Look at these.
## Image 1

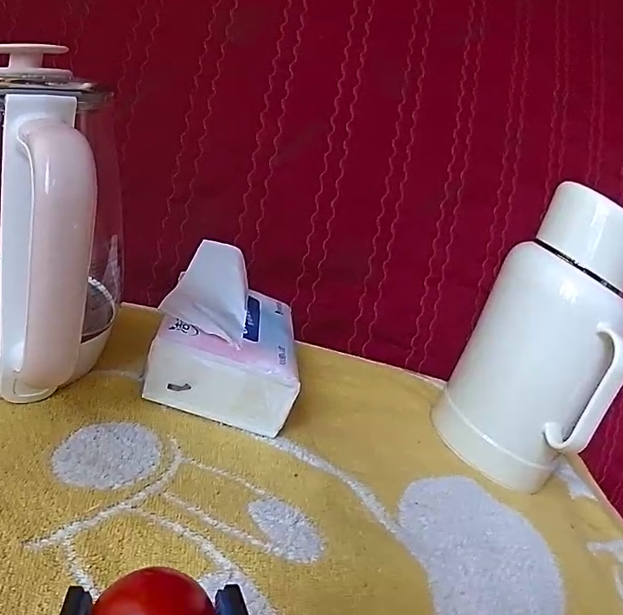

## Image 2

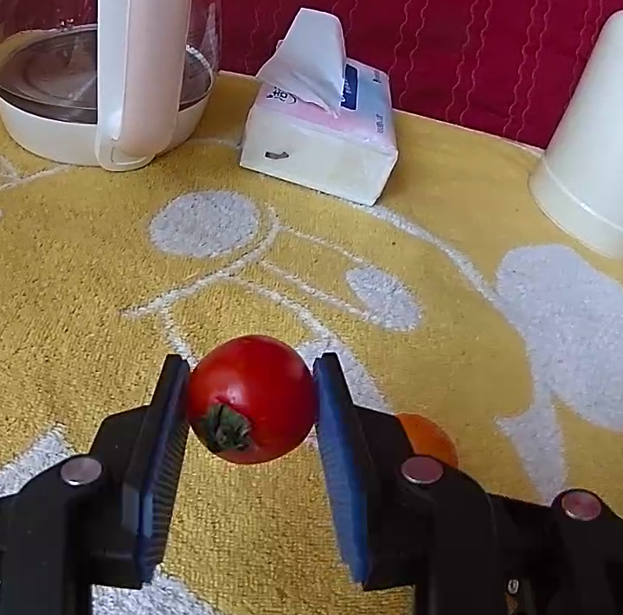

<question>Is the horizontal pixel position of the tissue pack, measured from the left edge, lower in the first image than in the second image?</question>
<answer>yes</answer>
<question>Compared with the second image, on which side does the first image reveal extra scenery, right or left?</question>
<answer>right</answer>
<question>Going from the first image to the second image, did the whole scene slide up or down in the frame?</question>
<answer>up</answer>
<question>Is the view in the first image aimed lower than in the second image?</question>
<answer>no</answer>
